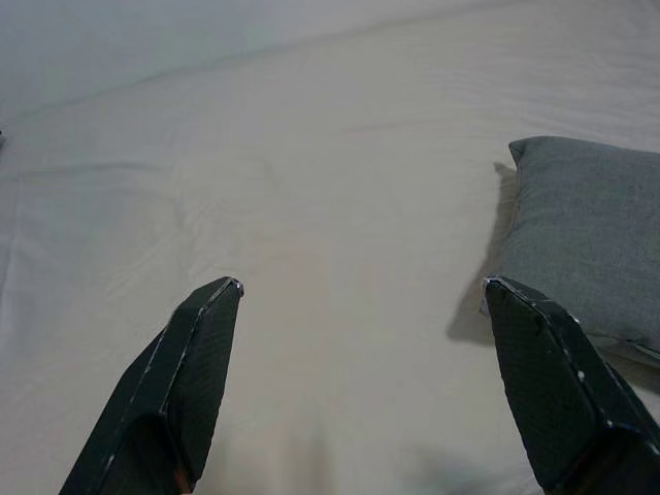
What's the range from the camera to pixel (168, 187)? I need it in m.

0.579 metres

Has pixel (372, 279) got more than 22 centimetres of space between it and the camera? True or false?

True

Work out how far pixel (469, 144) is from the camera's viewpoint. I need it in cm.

57.2 centimetres

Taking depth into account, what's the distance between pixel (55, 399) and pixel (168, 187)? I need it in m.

0.293 metres

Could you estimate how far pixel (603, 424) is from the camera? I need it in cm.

6.4 centimetres

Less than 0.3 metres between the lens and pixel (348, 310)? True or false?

False

